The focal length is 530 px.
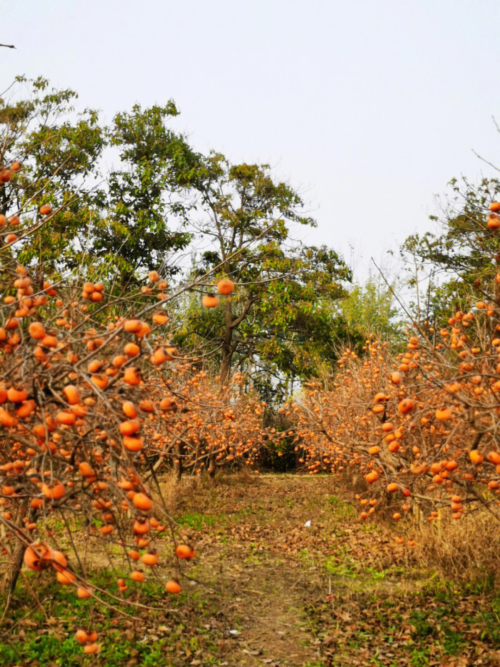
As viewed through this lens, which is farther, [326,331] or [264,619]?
[326,331]

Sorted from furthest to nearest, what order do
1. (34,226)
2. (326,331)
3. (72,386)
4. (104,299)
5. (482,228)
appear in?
1. (326,331)
2. (104,299)
3. (482,228)
4. (34,226)
5. (72,386)

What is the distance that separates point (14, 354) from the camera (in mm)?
1805

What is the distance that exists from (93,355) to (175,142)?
16.6 meters

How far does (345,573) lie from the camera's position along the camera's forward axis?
21.8 feet

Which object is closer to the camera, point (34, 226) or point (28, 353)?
point (28, 353)

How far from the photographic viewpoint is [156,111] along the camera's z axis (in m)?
16.8

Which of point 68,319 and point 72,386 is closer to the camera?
point 72,386

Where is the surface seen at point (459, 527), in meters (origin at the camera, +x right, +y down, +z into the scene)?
(2.34, 2.17, 5.96)

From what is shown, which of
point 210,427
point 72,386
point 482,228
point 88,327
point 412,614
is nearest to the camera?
point 72,386

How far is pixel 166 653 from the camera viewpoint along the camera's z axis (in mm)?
4344

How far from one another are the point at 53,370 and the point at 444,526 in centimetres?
583

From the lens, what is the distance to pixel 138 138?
16.7 meters

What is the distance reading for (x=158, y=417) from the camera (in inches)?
97.7

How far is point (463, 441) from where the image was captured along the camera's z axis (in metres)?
4.27

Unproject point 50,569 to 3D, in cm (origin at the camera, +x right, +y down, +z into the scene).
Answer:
(-185, 218, 493)

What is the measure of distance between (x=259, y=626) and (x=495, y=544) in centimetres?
261

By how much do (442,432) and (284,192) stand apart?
14.8 m

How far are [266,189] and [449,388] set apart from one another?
650 inches

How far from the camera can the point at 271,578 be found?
21.8 feet

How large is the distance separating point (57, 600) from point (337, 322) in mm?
13389

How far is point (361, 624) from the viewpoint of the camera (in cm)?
504

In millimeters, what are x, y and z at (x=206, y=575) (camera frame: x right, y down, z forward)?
(-534, 2958, 6516)
